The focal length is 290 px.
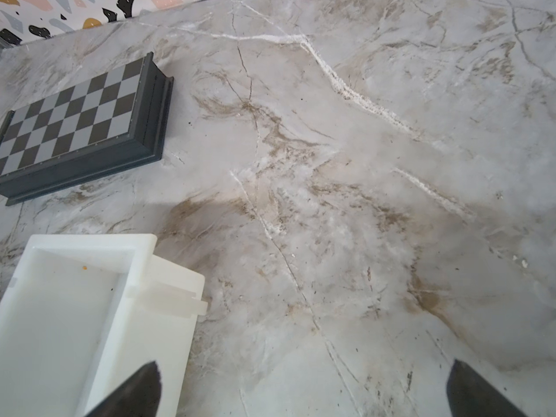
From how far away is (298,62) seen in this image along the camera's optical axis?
0.32 m

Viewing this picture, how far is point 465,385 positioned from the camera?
0.262 ft

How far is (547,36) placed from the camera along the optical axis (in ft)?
0.73

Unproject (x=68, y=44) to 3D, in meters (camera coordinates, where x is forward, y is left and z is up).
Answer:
(0.569, 0.373, 0.276)

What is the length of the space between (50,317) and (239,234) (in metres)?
0.15

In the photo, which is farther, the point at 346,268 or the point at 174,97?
the point at 174,97

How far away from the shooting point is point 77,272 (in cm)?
26.0

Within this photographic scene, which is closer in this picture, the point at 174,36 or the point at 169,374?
the point at 169,374

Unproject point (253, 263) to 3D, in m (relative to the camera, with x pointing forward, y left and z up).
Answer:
(0.248, 0.019, -0.043)

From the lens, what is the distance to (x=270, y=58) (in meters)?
0.34

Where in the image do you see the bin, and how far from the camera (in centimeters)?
(91, 242), 21.7 centimeters

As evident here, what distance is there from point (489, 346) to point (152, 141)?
0.35 metres

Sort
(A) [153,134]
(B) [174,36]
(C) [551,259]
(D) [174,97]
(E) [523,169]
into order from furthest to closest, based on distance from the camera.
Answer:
(B) [174,36]
(D) [174,97]
(A) [153,134]
(E) [523,169]
(C) [551,259]

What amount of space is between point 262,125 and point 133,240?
16.6cm

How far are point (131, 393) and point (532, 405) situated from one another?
0.20 m

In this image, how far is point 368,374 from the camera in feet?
0.60

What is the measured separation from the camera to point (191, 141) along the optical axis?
33.8 centimetres

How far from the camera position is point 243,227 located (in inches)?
10.47
